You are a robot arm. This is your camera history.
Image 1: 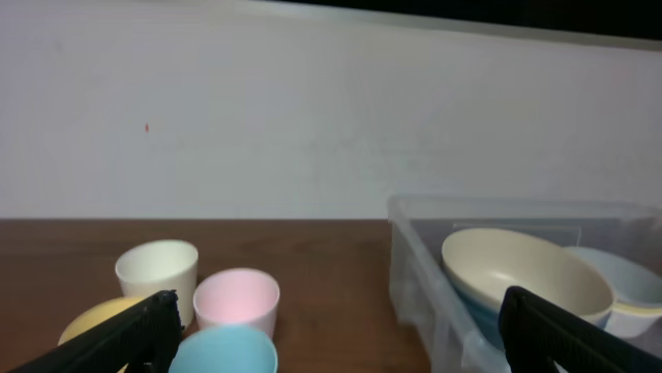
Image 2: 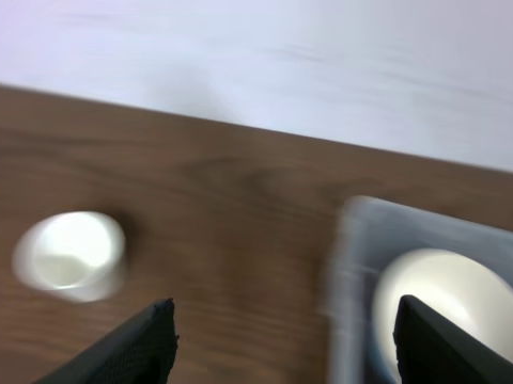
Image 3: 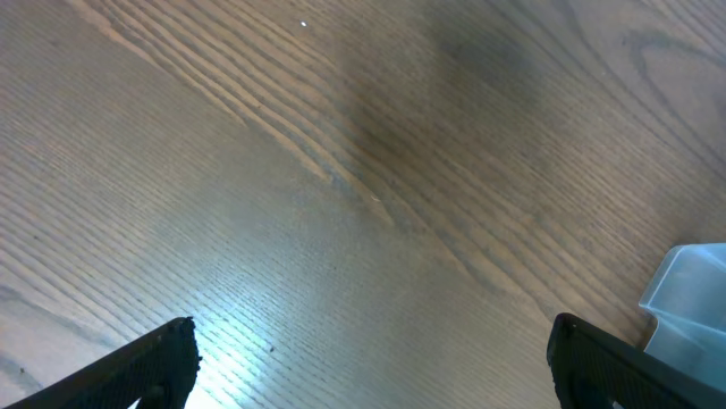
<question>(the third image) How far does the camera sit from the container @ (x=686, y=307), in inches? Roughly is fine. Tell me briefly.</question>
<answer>It's about 12 in away.</answer>
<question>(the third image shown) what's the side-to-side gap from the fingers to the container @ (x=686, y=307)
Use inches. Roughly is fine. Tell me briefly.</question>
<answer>10 in to the right.</answer>
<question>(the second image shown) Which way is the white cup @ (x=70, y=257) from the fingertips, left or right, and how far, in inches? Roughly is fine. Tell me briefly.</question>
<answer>It comes to 8 in to the left.</answer>
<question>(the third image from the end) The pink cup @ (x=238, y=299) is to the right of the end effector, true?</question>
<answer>no</answer>
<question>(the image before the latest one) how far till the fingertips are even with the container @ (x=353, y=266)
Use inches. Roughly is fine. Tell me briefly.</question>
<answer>Close to 7 in.</answer>
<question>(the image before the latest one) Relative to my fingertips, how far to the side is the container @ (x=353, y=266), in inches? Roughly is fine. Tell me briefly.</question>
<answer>Best guess: 3 in to the right.</answer>
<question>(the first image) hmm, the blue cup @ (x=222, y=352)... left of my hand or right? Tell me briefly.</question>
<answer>Going by the photo, left.</answer>
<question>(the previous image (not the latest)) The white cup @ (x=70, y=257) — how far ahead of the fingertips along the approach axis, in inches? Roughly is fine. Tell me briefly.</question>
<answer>8 in.</answer>
